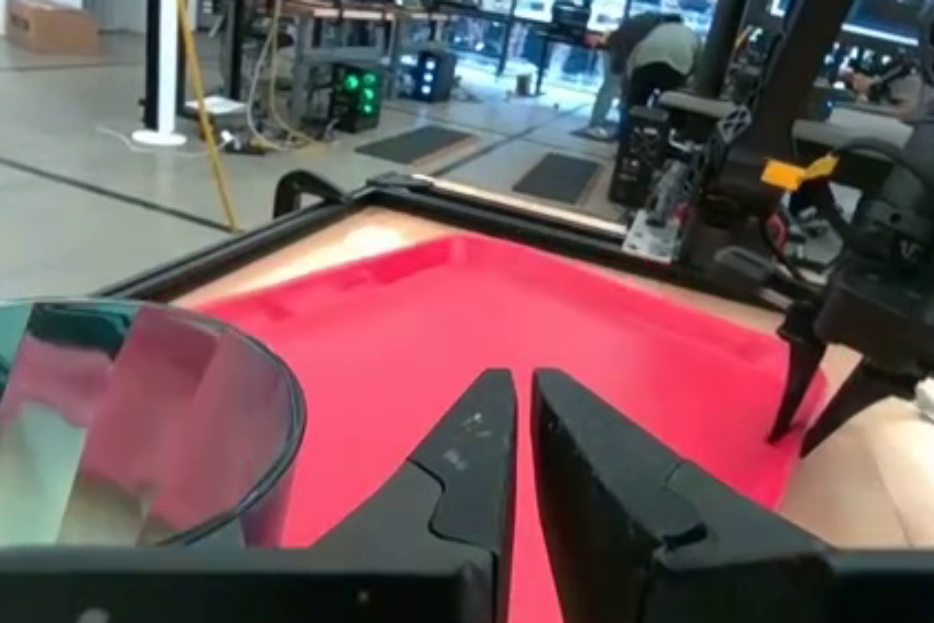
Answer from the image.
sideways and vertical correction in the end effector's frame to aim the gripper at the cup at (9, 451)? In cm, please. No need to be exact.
left 11 centimeters and down 4 centimeters
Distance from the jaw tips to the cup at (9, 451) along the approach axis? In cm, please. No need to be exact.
4 centimeters
